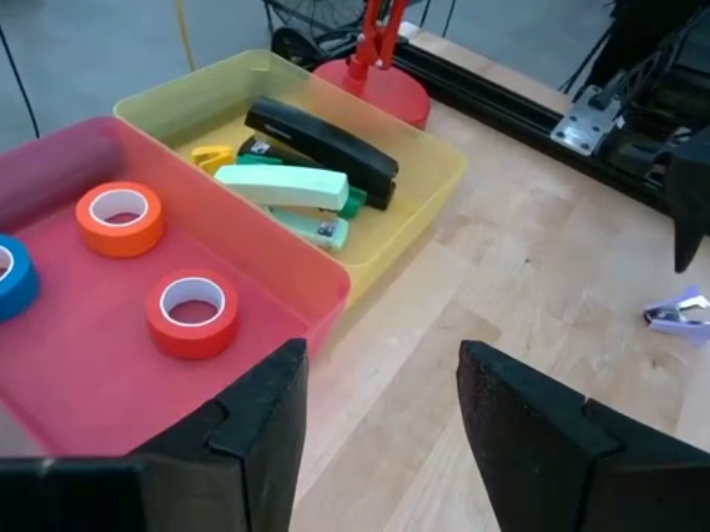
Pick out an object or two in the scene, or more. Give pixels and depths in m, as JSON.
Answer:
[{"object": "mint stapler", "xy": [280, 186], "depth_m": 0.378}, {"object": "pink bin", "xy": [21, 170], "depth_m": 0.339}, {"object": "yellow bin", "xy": [435, 148], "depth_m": 0.442}, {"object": "black stapler", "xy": [321, 144], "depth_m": 0.430}]

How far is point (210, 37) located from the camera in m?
2.602

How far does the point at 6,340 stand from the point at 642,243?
568 mm

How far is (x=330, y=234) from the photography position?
0.411 m

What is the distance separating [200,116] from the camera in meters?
0.471

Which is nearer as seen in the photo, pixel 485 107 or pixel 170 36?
pixel 485 107

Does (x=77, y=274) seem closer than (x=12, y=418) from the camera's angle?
No

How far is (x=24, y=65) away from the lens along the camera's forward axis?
85.62 inches

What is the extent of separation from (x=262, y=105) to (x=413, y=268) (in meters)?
0.202

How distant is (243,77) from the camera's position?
0.496 metres

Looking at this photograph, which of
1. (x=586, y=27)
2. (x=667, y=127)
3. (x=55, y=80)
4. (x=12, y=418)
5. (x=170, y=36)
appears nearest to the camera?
(x=12, y=418)

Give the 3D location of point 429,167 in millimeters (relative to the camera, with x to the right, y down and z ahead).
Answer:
(69, -92, 453)

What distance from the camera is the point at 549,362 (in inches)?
14.90

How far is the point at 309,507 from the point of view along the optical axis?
0.903ft

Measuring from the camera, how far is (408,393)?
0.337 metres

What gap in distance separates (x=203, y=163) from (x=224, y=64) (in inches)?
4.42

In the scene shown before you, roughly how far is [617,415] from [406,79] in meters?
0.574

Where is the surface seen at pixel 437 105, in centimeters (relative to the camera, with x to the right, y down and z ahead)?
(10.4, -20.5, 61.9)
